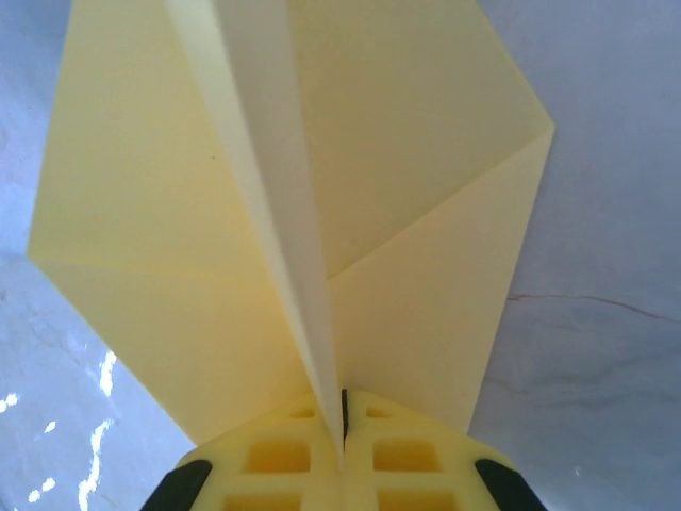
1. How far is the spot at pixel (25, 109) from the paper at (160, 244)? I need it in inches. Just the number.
2.7
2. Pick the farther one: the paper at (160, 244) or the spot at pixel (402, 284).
paper at (160, 244)
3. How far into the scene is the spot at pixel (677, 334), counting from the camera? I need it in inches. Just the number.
2.6
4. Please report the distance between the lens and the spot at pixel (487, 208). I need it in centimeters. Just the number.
7.5
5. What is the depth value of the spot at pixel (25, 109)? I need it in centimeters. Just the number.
13.4
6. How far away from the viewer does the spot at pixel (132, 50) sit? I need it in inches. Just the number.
4.1
